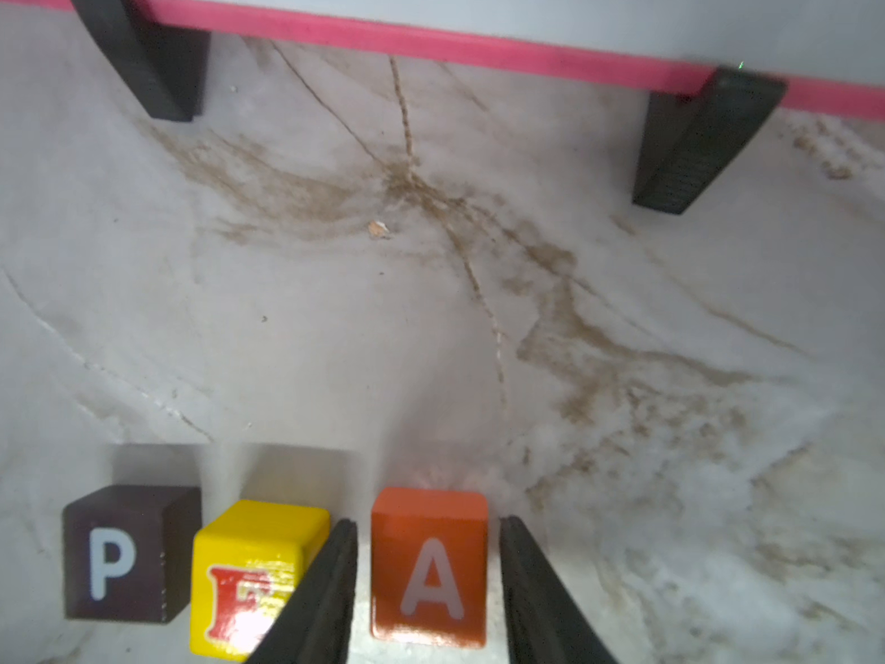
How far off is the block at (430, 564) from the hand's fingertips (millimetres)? 7
